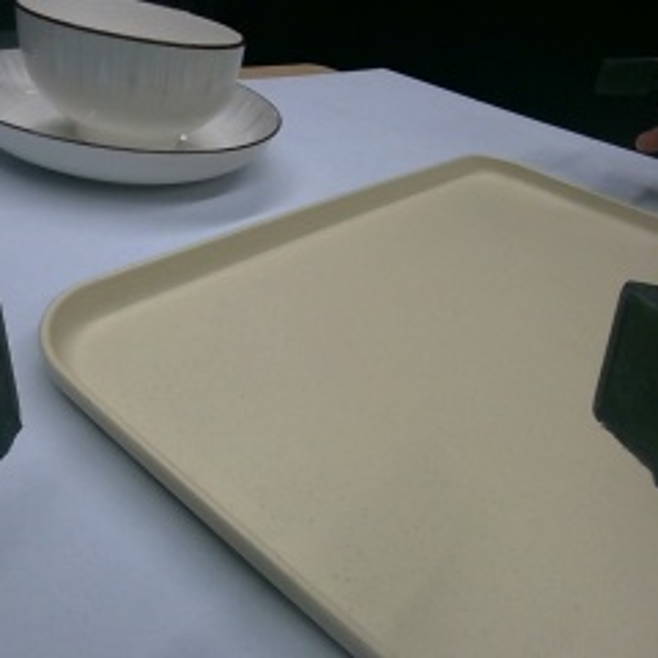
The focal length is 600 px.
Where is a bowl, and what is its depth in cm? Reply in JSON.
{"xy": [132, 61], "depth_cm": 26.3}
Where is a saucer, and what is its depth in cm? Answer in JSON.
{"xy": [124, 160], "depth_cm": 26.4}
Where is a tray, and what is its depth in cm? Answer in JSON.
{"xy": [335, 366], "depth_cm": 20.7}
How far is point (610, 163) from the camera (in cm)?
53.6
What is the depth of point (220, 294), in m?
0.230
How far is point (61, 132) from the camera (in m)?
0.336
